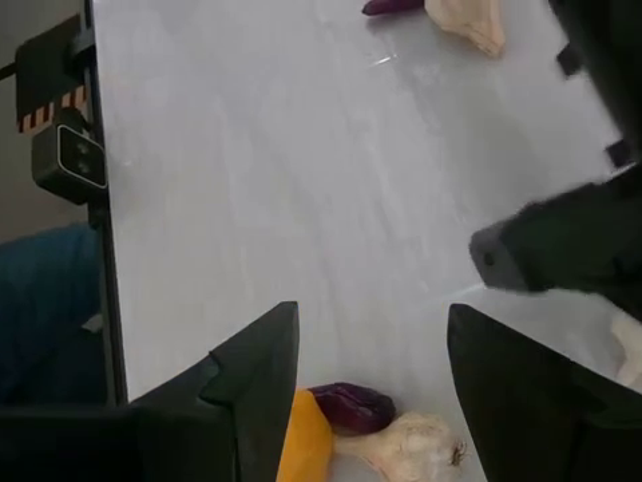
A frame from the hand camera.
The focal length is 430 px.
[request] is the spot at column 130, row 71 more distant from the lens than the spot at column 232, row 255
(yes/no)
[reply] yes
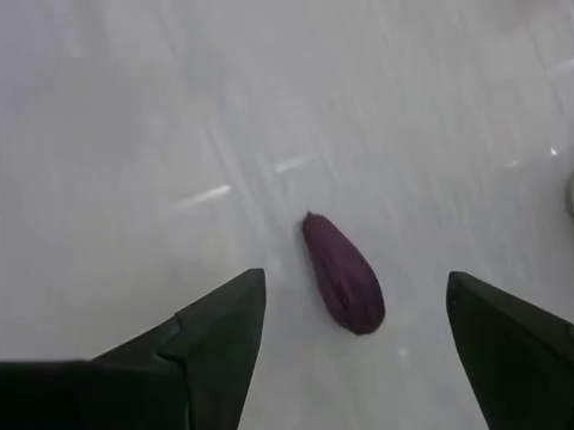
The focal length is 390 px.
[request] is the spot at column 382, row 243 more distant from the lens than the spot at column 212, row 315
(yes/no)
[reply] yes
